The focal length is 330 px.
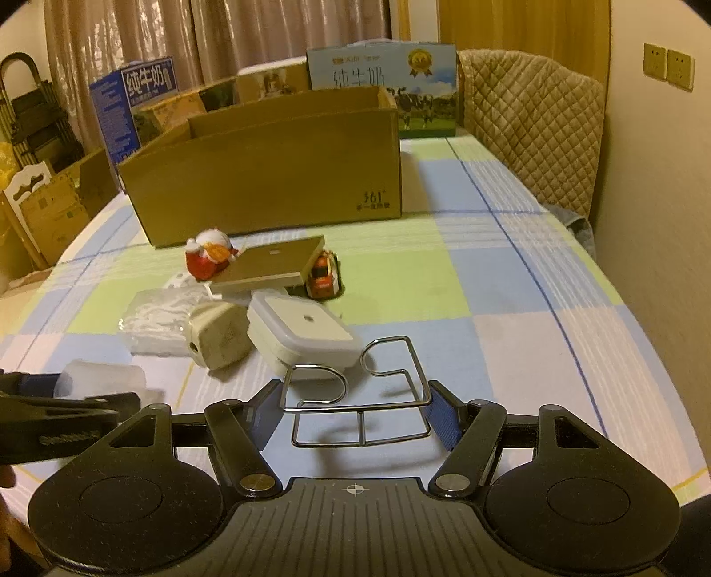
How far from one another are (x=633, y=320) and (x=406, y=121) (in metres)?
0.52

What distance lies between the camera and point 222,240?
307 mm

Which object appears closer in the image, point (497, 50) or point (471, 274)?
point (471, 274)

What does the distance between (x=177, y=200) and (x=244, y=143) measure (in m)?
0.11

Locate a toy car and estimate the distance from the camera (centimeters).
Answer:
(325,273), 27.6 centimeters

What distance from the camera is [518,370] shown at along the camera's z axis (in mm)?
208

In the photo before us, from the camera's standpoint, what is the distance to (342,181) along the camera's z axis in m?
0.33

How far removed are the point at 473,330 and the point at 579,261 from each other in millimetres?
166

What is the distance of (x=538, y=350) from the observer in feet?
0.71

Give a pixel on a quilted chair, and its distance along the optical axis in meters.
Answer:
[533,133], 0.623 meters

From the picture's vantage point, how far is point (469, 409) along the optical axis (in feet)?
0.32

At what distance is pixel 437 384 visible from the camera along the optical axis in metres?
0.12

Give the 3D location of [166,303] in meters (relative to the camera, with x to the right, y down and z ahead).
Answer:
(-0.165, -0.003, 0.258)

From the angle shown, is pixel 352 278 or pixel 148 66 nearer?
pixel 352 278

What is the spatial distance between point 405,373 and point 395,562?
179mm

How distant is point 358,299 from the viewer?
0.28 m

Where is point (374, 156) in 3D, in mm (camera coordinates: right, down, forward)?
(19, -152, 311)

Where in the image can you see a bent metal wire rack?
(419,369)

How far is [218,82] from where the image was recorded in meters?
0.46

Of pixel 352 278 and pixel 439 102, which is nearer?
pixel 352 278
